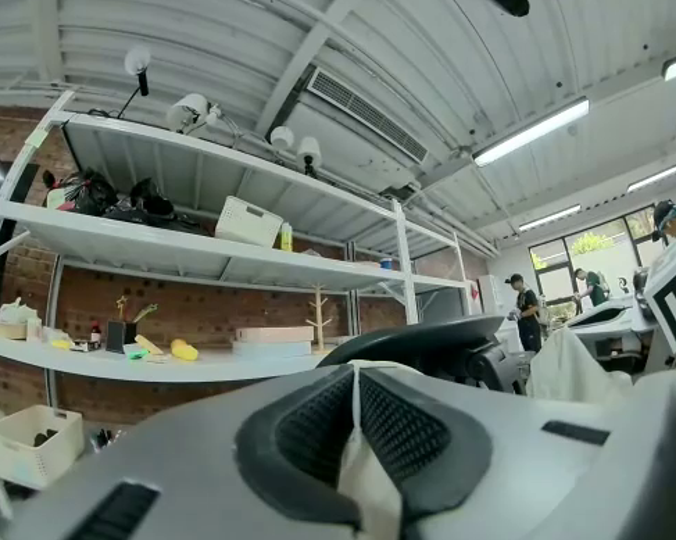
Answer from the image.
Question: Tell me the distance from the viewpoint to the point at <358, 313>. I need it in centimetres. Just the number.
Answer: 168.3

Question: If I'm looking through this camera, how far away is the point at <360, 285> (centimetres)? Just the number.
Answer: 142.2

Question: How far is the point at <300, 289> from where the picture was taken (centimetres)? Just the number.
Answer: 150.5

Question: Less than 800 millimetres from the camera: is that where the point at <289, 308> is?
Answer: no

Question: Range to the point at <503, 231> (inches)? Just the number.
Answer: 150.2

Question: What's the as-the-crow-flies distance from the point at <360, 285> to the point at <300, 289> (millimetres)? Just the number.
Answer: 432

